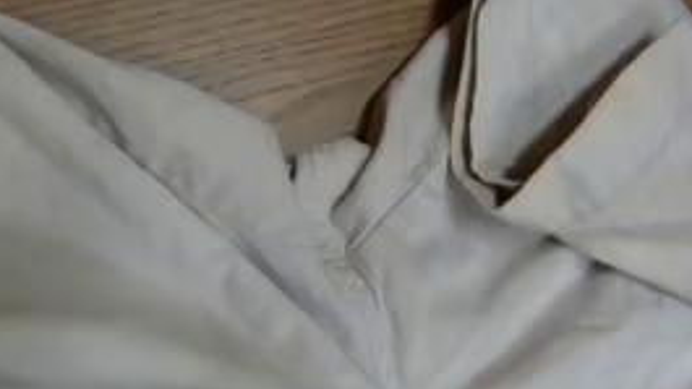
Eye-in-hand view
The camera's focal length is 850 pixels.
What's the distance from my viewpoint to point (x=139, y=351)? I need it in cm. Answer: Seen from the camera, point (x=139, y=351) lies at a depth of 27.4 centimeters.
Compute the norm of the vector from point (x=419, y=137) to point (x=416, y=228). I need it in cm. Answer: Measured in 3D, the distance from point (x=419, y=137) to point (x=416, y=228) is 3.3 centimeters.
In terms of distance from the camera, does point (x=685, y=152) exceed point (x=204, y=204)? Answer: yes
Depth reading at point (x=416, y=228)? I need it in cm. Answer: From where the picture was taken, point (x=416, y=228) is about 31.4 centimeters away.
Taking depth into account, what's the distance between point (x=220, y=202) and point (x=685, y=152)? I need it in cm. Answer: A straight line from point (x=220, y=202) to point (x=685, y=152) would be 17.3 centimeters long.
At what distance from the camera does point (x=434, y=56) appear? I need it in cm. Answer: Point (x=434, y=56) is at a depth of 32.7 centimeters.
